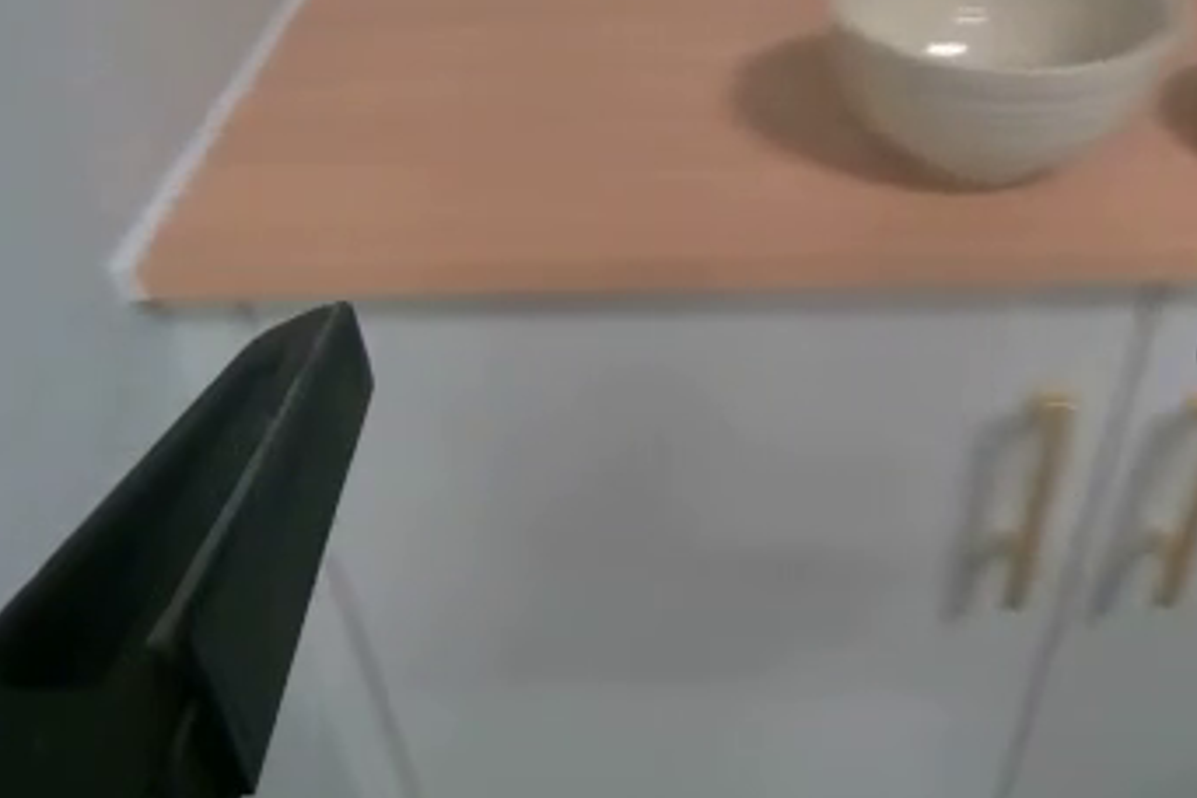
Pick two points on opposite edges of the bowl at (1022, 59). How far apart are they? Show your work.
True size ≈ 12.9 cm
Endpoints: (834, 59), (1163, 59)
Apparent size = 1163 − 834 = 329 px
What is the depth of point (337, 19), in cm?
63.7
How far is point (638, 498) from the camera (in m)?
0.57
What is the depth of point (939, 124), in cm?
44.8
